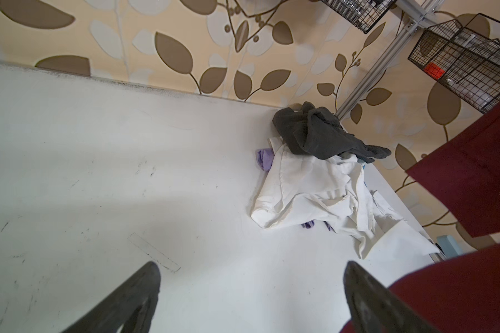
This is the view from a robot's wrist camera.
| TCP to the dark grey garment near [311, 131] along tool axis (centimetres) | 36.4 |
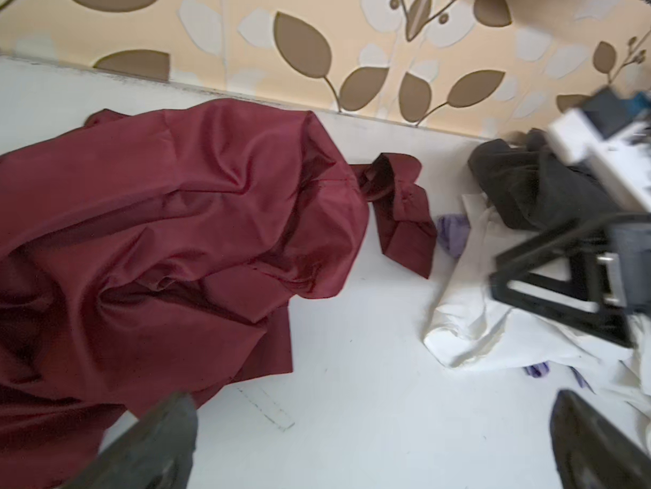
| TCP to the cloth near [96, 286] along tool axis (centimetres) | 13.1 |
